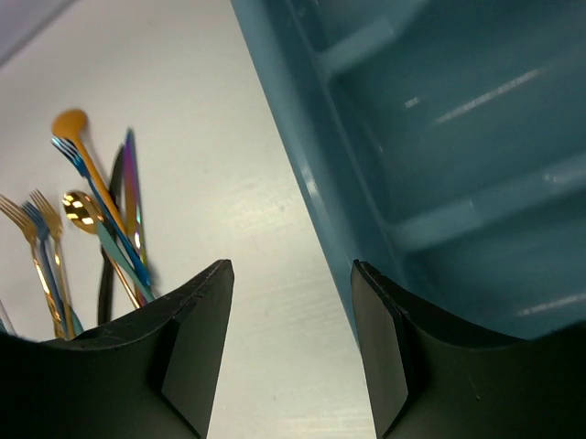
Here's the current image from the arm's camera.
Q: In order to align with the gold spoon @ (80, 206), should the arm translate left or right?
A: Looks like left.
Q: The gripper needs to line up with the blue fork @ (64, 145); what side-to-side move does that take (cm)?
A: Something like 26.0 cm to the left.
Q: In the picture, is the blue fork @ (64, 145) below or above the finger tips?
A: The blue fork @ (64, 145) appears above the finger tips in the picture.
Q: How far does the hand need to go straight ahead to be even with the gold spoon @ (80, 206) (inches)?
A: Something like 7.1 in.
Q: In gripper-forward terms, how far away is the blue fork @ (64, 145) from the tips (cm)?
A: 24.7 cm ahead.
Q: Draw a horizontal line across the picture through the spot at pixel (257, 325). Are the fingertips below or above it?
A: The fingertips appear above the spot at pixel (257, 325) in the picture.
